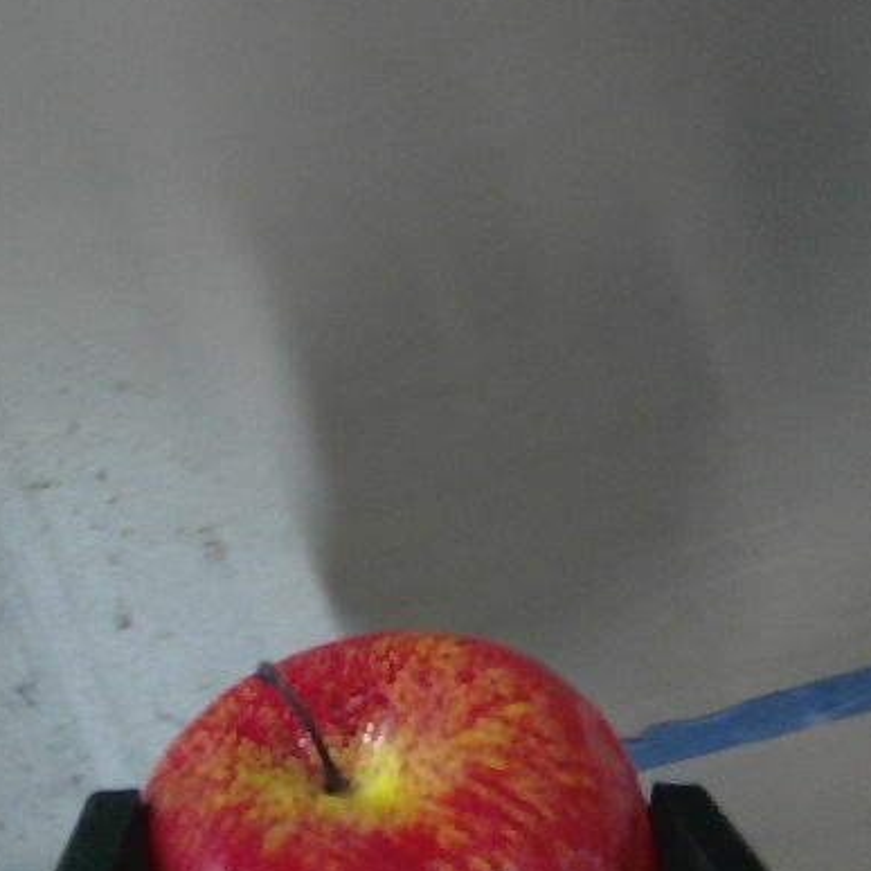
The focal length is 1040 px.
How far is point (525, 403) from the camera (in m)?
0.207
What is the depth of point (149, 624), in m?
0.224
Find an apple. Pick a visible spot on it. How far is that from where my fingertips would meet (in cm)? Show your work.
Where the fingertips would meet: at (394, 836), depth: about 16.0 cm
Apple: at (403, 811), depth: about 12.4 cm
Forward = object depth - fingertip depth = 12.4 - 16.0 = -3.6 cm
Right of the fingertips: about -0.1 cm
Down from the fingertips: about -1.6 cm
Straight-line distance = sqrt(forward^2 + right^2 + down^2) = sqrt((-3.6)^2 + (-0.1)^2 + (-1.6)^2) = 3.9 cm
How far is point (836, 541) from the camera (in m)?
0.209
